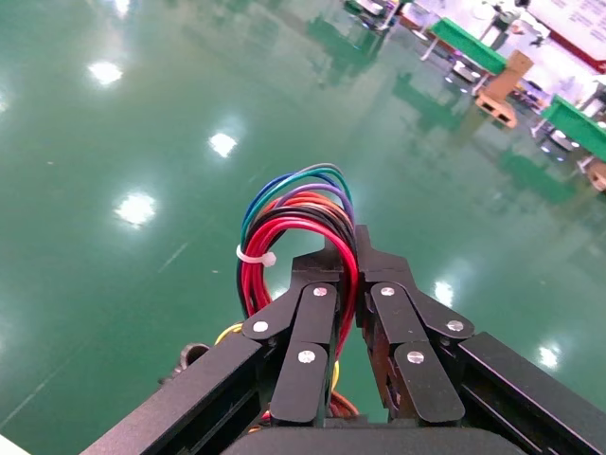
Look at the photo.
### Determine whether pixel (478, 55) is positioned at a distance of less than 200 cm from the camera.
nope

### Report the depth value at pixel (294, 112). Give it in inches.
approximately 76.8 in

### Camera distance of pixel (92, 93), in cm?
approximately 147.1 cm

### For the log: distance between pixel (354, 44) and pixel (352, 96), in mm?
approximately 861 mm

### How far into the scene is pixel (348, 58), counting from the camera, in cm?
approximately 272.4 cm

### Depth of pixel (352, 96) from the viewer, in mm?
approximately 2340 mm

